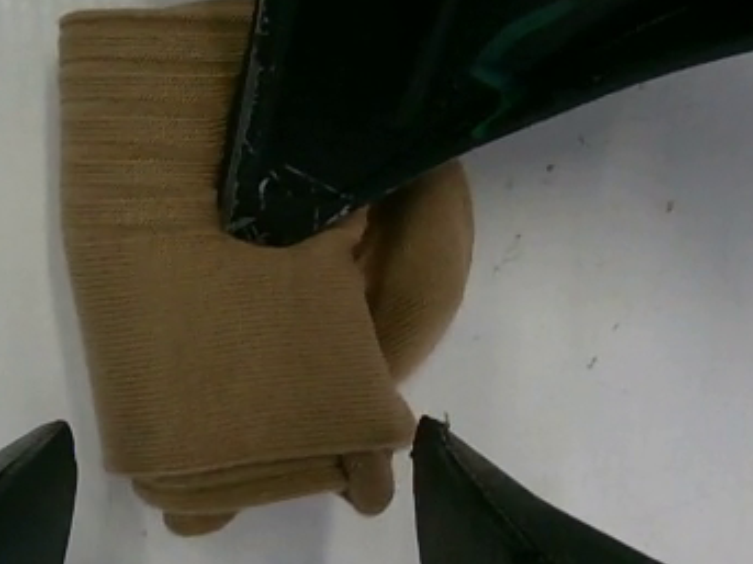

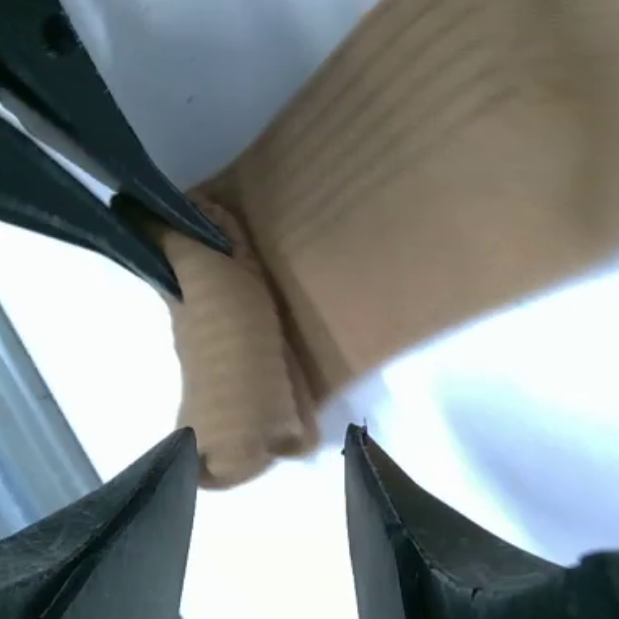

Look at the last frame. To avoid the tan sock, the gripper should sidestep left.
